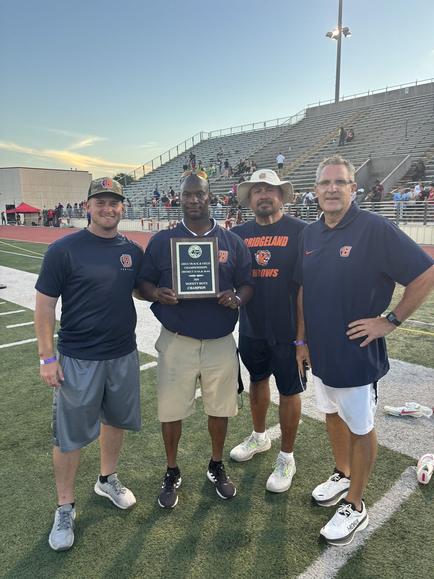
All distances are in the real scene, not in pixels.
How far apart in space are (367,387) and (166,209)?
88.4ft

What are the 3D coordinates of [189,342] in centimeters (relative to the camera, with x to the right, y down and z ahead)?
(-18, 34, 263)

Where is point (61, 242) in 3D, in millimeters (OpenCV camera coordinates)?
(-895, -271, 2326)

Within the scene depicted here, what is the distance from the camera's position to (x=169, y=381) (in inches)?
105

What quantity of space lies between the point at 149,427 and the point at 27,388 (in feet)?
5.24

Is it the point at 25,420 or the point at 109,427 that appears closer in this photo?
the point at 109,427

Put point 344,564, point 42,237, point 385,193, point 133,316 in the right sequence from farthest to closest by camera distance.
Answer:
point 42,237, point 385,193, point 133,316, point 344,564

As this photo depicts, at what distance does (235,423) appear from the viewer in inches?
141

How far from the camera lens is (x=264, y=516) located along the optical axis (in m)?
2.45

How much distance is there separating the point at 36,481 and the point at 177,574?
4.29 ft

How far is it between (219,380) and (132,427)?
0.64 m

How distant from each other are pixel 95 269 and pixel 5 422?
2148 millimetres

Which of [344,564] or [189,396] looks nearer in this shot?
[344,564]

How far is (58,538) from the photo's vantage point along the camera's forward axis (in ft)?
7.32

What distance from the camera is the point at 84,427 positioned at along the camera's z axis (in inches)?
94.0

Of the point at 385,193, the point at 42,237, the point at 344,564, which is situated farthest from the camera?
the point at 42,237

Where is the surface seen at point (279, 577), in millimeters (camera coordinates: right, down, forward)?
(315, 1441, 2020)

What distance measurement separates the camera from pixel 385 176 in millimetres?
22500

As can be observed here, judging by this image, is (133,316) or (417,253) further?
(133,316)

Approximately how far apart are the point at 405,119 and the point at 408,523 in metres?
31.6

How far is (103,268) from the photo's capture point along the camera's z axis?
7.75 feet

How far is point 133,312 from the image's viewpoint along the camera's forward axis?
8.52 feet

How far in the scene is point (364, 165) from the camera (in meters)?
22.8
